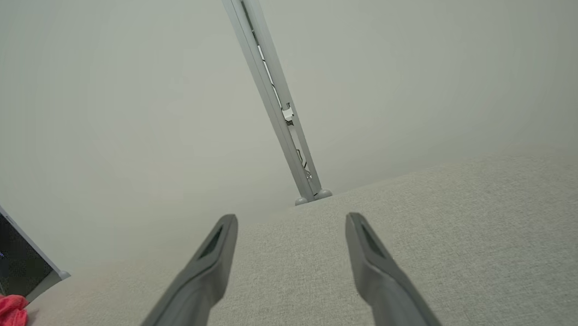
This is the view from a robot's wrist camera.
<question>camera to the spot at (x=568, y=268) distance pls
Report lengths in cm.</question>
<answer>The spot at (x=568, y=268) sits about 21 centimetres away.</answer>
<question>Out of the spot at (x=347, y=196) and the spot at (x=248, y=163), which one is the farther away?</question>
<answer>The spot at (x=248, y=163), I'd say.</answer>
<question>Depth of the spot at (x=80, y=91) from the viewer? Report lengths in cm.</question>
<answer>It's about 72 centimetres away.</answer>
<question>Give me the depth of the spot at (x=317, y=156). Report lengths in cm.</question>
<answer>Approximately 76 centimetres.</answer>
